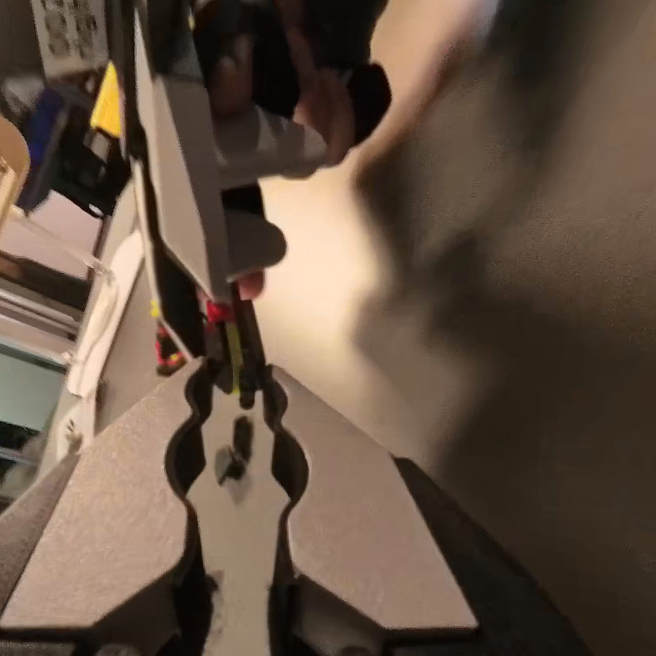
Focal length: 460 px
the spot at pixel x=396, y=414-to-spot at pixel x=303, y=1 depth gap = 45 millimetres
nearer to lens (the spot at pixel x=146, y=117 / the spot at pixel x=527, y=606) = The spot at pixel x=527, y=606
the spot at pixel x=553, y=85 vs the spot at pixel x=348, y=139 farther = The spot at pixel x=348, y=139
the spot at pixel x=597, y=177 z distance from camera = 158 millimetres
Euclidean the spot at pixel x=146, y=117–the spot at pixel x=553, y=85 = 135 millimetres
